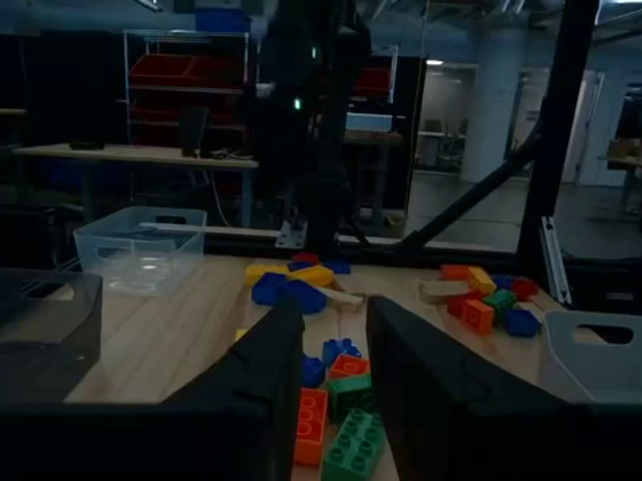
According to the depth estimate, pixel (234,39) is 2.95 metres from the camera.
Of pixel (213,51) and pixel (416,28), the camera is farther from pixel (416,28).
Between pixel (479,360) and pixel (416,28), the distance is 4.31 metres.
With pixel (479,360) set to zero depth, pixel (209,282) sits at 0.57 metres.
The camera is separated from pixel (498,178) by 0.74 metres.
